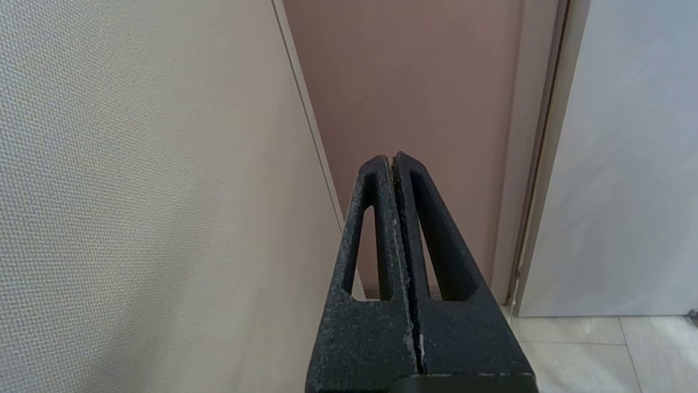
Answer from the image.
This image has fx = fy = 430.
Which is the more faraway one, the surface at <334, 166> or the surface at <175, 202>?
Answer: The surface at <334, 166>
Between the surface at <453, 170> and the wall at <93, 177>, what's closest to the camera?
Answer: The wall at <93, 177>
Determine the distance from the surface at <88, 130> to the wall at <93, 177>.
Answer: 22 millimetres
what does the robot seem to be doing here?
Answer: maybe approaching or moving through a doorway
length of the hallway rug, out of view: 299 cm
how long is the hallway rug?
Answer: the hallway rug is 299 cm long.
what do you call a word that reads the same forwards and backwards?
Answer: it's called a palindrome.
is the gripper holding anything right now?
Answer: no, its black fingers are closed together with nothing visible between them.
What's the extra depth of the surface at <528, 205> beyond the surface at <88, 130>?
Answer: 444 millimetres
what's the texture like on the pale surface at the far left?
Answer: a fine, woven-looking bumpy texture
